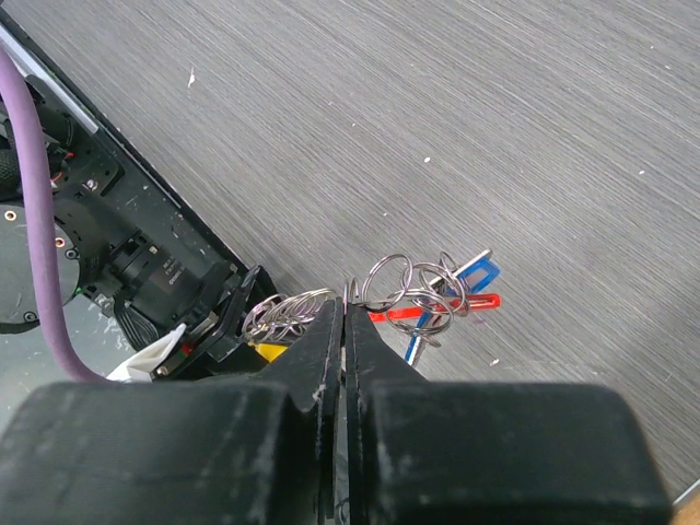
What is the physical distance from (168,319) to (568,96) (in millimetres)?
362

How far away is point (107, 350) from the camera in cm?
44.2

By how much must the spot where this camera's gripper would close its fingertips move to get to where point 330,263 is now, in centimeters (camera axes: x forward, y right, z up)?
(24.7, -1.6, 1.7)

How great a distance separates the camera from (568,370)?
0.335m

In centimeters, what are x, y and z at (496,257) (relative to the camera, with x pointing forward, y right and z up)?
(36.0, 12.1, 0.4)

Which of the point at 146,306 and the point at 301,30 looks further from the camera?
the point at 301,30

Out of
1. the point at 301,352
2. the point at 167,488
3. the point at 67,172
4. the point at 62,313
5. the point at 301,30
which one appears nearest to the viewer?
the point at 167,488

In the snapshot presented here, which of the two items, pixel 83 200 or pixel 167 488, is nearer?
pixel 167 488

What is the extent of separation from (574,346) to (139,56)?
539 millimetres

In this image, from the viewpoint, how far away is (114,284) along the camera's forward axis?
266mm

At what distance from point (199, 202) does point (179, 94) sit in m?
0.128

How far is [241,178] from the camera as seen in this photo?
0.432 m

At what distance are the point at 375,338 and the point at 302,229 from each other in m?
0.308

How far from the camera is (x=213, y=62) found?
0.458 metres

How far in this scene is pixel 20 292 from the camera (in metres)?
0.194

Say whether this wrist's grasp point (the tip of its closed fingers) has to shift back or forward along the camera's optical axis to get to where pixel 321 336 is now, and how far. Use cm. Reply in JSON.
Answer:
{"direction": "back", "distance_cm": 4.0}

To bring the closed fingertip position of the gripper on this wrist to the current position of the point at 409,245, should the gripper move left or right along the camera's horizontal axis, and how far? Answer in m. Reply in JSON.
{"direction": "right", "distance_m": 0.054}

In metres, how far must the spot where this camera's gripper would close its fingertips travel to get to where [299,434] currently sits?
0.103

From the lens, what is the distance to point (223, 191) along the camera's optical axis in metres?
0.435

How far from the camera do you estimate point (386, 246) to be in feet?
1.262

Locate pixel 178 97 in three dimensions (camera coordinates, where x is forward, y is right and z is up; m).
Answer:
(0.465, -0.189, 0.179)

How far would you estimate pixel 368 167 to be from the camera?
1.308 feet

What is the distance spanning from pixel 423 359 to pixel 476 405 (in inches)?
13.49

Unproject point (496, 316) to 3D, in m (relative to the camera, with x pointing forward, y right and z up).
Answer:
(0.354, 0.119, -0.045)

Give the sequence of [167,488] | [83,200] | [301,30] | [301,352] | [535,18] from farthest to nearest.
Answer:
[301,30] → [535,18] → [83,200] → [301,352] → [167,488]

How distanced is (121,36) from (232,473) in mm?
603

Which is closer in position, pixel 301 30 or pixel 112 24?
pixel 301 30
